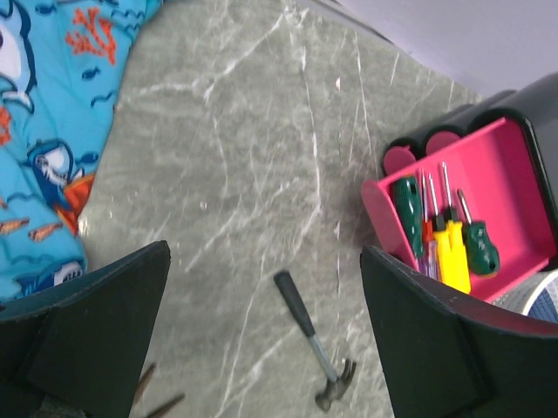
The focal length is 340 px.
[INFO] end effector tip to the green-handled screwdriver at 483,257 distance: 31 cm
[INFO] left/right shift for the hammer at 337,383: right: 8 cm
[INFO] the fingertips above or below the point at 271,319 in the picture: above
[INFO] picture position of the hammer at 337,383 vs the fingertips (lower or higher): lower
